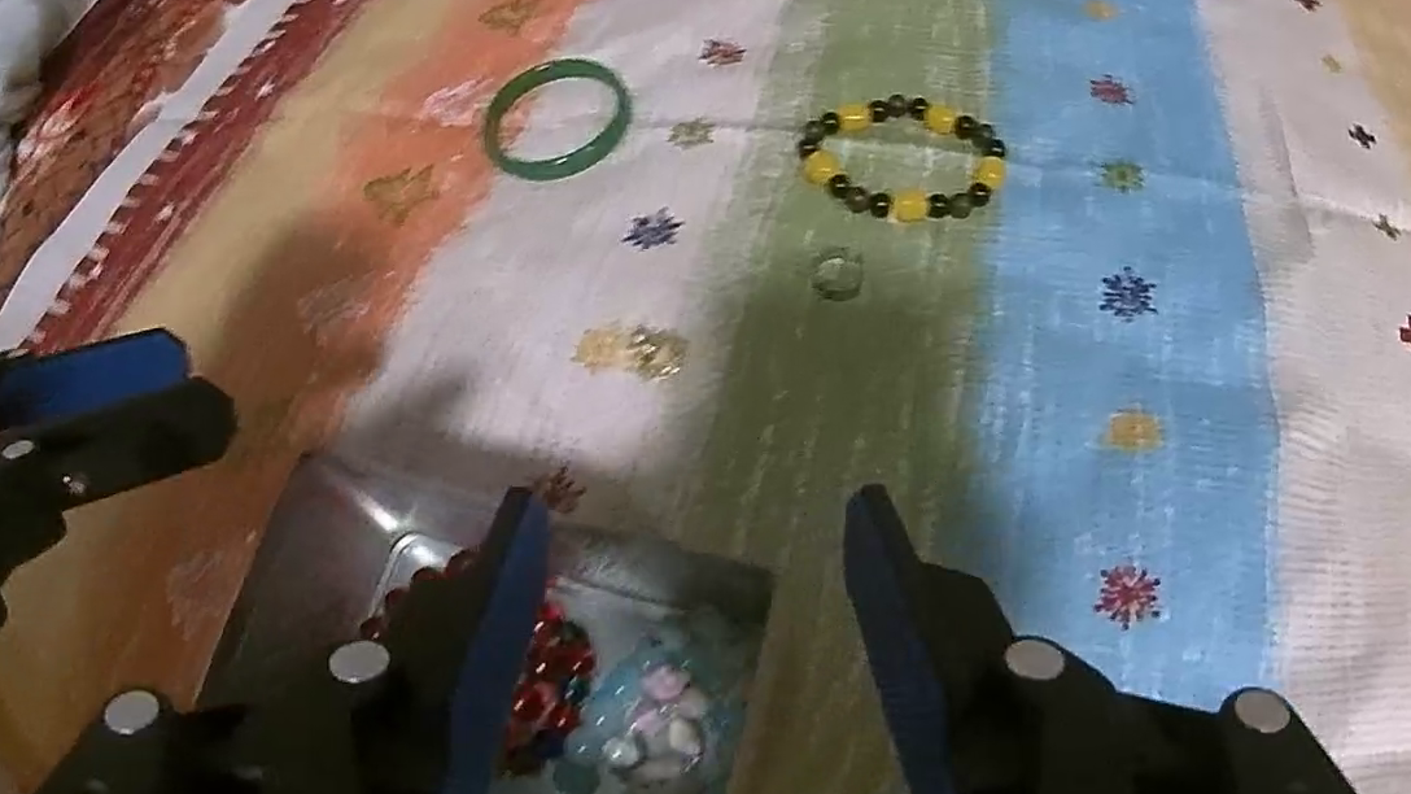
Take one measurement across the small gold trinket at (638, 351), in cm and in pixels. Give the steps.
Physical size ≈ 4.1 cm
Edges: (579, 342), (685, 359)
Apparent size = √((685 - 579)² + (359 - 342)²) = 107 px
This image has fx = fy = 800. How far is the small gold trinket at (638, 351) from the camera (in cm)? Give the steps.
Distance = focal length × physical size / apparent size = 800 × 4.1 / 107 = 30.7 cm
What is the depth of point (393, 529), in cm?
23.9
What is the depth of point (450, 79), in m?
0.405
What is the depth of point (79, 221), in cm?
39.6
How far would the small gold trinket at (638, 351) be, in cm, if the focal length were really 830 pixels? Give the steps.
Distance = focal length × physical size / apparent size = 830 × 4.1 / 107 = 31.8 cm
